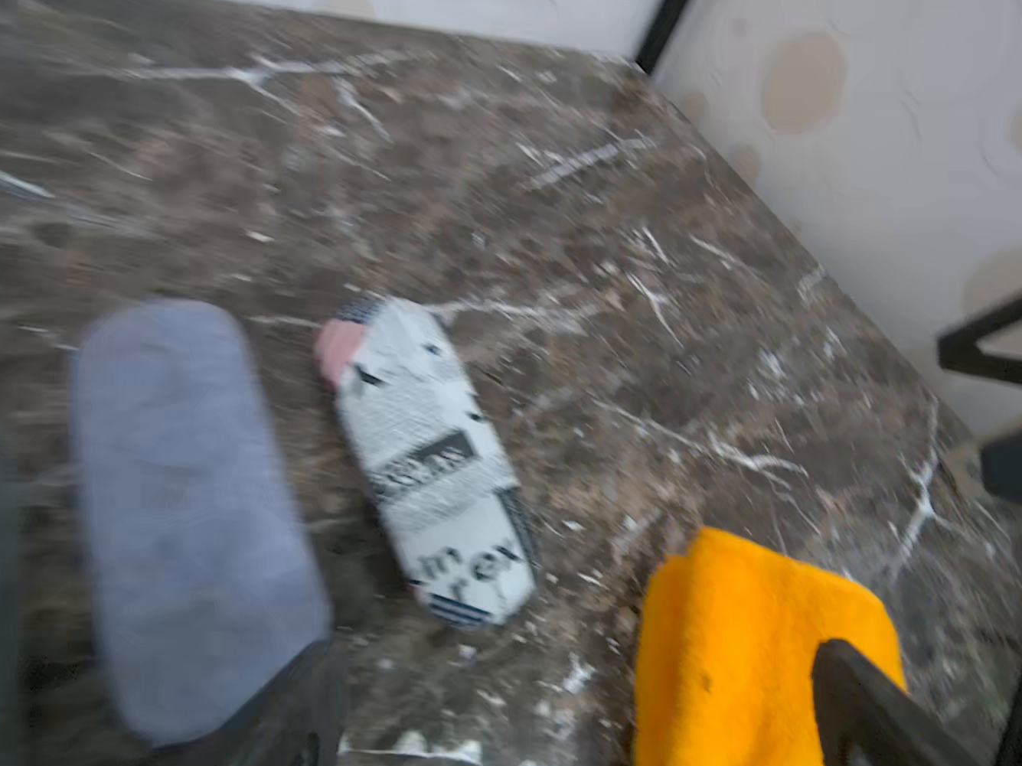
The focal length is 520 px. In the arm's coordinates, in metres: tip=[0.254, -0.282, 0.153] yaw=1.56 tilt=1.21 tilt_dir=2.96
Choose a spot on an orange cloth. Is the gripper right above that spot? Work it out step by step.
Orange cloth: pixel (742, 611)
Going straight down, the gripper lands at: (421, 757)
Gap right in the image ≈ 0.121 m
Gap up in the image ≈ 0.050 m
Image right, in the arm's axes = (cos(yaw), sin(yaw)) = (cos(1.56), sin(1.56)) = (0.011, 1.000)
Image up, in the arm's axes = (-sin(yaw), cos(yaw)) = (-1.000, 0.011)
Move = gap right · image right + gap up · image up = 0.121 · (0.011, 1.000) + 0.050 · (-1.000, 0.011) = (-0.049, 0.122) m
Target = tip + move = (0.254, -0.282) + (-0.049, 0.122) = (0.205, -0.160) m
Length of the move = √((-0.049)² + 0.122²) = 0.131 m
Lined up (within 0.02 m)? 0.131 ≥ 0.02, so no
